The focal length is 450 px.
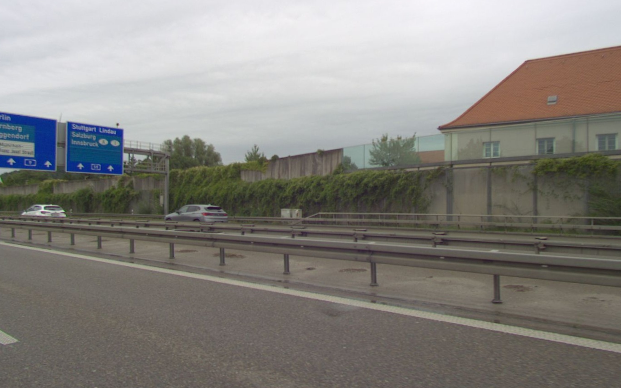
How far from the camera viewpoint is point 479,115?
106 ft

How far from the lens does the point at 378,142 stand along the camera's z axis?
150 ft

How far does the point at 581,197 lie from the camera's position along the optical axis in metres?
24.0

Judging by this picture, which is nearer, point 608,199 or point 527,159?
point 608,199

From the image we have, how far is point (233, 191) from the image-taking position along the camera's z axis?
49385mm

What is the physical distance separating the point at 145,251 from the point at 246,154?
41.5 metres

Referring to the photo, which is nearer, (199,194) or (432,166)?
(432,166)

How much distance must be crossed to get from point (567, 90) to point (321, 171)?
18.6m

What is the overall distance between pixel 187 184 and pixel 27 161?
18.5 m

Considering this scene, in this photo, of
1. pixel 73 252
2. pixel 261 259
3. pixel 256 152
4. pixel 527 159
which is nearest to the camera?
pixel 261 259

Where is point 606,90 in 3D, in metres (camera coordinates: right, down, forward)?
(18.52, -6.33, 29.04)

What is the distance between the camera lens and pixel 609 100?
1113 inches

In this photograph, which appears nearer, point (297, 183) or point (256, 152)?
point (297, 183)

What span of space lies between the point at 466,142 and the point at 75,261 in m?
26.9

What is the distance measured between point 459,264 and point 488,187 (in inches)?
888

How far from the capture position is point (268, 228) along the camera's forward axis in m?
13.3

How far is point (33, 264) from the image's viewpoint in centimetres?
1078

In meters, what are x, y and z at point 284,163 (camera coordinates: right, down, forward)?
(-2.50, -2.81, 43.23)

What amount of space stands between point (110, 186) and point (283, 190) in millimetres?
44306

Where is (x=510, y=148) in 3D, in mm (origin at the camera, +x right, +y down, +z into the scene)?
(13071, -2889, 30156)

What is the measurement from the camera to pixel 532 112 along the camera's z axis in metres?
30.2

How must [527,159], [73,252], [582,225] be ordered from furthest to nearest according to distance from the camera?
[527,159], [582,225], [73,252]

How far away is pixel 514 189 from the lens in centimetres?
2637
